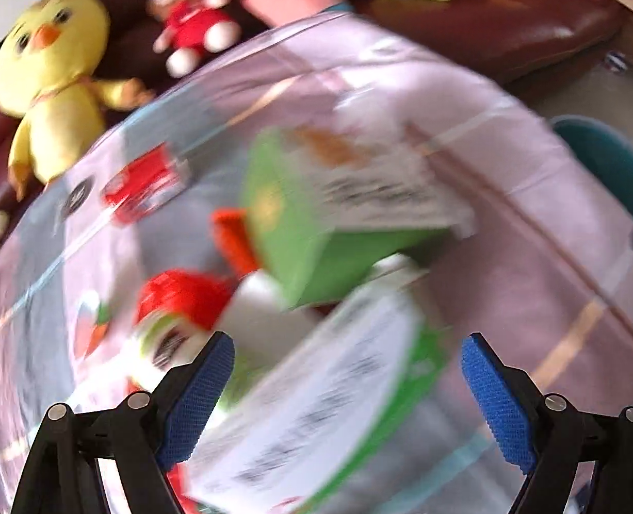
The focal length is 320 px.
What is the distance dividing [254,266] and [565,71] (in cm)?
122.2

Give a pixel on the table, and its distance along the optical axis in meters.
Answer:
(534, 248), 0.202 meters

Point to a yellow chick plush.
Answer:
(51, 72)

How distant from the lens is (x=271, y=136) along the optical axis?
0.17 m

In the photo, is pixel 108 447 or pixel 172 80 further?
pixel 172 80

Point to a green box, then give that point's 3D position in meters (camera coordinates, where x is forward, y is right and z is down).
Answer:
[334,208], at (0.142, 0.008, -0.022)

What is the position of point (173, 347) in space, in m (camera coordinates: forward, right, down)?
(0.165, -0.083, 0.052)

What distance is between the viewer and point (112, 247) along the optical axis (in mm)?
311

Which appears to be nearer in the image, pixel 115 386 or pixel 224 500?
pixel 224 500

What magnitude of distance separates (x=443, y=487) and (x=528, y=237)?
19.2cm

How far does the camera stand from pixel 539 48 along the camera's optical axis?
55.0cm

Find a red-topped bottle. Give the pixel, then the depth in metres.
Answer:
(174, 315), 0.186 metres

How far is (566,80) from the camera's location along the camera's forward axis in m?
0.76

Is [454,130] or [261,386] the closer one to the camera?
[261,386]

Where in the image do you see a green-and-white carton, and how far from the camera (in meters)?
(312, 435), 0.125 meters

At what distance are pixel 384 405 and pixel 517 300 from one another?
4.97 inches

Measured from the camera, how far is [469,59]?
1.685ft

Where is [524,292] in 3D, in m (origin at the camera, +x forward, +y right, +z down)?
(0.190, 0.147, 0.026)

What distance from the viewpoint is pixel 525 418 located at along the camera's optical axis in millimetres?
58

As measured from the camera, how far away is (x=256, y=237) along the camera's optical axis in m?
0.20

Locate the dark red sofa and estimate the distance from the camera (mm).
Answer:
(534, 32), 543 mm

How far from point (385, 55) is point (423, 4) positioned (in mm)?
495

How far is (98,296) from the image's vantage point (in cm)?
28.1
